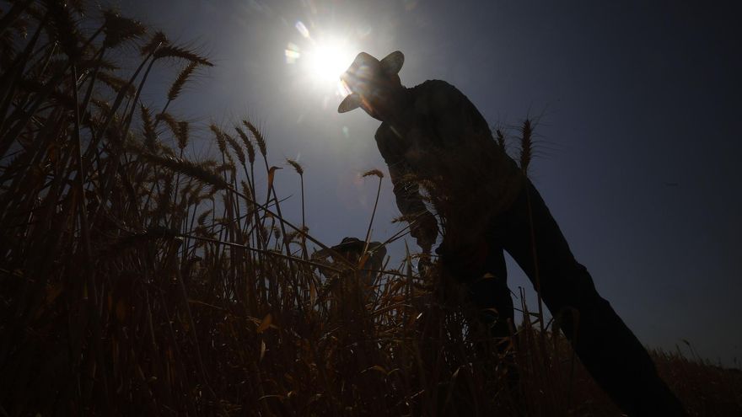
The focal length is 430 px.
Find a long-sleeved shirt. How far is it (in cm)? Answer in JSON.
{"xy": [447, 161], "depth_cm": 155.3}
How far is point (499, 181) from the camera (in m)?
1.552
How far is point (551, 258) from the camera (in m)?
1.907
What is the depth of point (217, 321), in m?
1.668
